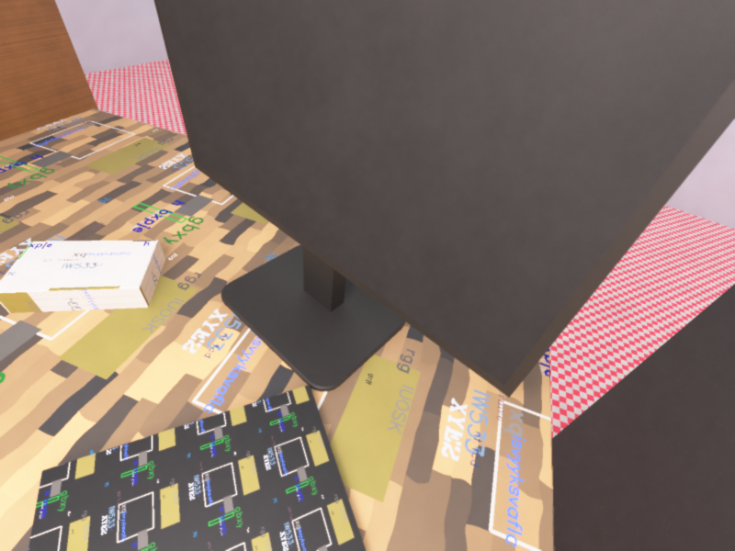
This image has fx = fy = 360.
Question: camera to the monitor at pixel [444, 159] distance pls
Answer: 9.7 inches, roughly.

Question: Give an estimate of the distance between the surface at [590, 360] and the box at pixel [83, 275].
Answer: Close to 62.2 inches.

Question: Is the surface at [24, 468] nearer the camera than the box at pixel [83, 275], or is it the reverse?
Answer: It's the surface at [24, 468].

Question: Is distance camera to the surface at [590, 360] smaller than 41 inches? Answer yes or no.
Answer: no

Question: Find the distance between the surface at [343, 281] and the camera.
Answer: That's 18.3 inches.

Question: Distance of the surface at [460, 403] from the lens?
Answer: Looks like 16.6 inches.

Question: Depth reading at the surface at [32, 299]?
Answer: About 17.0 inches from the camera.

